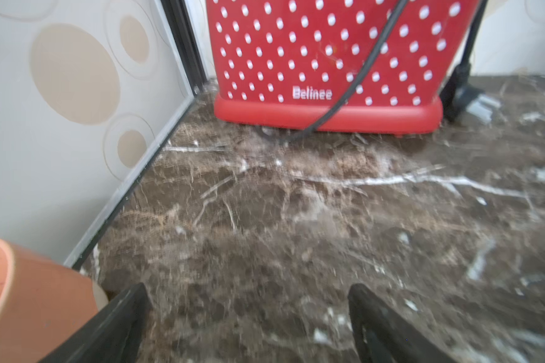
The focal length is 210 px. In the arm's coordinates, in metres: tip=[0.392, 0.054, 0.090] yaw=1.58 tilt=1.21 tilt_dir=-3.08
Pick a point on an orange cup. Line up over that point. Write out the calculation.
Orange cup: at (16, 297)
Spot straight below the gripper: (262, 326)
Offset right in the picture ≈ -0.121 m
Offset up in the picture ≈ 0.003 m
Picture right, in the arm's axes = (cos(yaw), sin(yaw)) = (cos(1.58), sin(1.58)) = (-0.009, 1.000)
Picture up, in the arm's axes = (-sin(yaw), cos(yaw)) = (-1.000, -0.009)
Move = offset right × picture right + offset up × picture up = -0.121 × (-0.009, 1.000) + 0.003 × (-1.000, -0.009) = (-0.002, -0.121) m
Target = tip + move = (0.392, 0.054) + (-0.002, -0.121) = (0.390, -0.067) m
Distance to move = √((-0.002)² + (-0.121)²) = 0.121 m
Already lined up (within 0.02 m)? 0.121 ≥ 0.02, so no
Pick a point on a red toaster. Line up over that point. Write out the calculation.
Red toaster: at (321, 57)
Spot straight below the gripper: (262, 326)
Offset right in the picture ≈ 0.079 m
Offset up in the picture ≈ 0.201 m
Picture right, in the arm's axes = (cos(yaw), sin(yaw)) = (cos(1.58), sin(1.58)) = (-0.009, 1.000)
Picture up, in the arm's axes = (-sin(yaw), cos(yaw)) = (-1.000, -0.009)
Move = offset right × picture right + offset up × picture up = 0.079 × (-0.009, 1.000) + 0.201 × (-1.000, -0.009) = (-0.202, 0.077) m
Target = tip + move = (0.392, 0.054) + (-0.202, 0.077) = (0.190, 0.131) m
Distance to move = √((-0.202)² + 0.077²) = 0.216 m
Already lined up (within 0.02 m)? 0.216 ≥ 0.02, so no
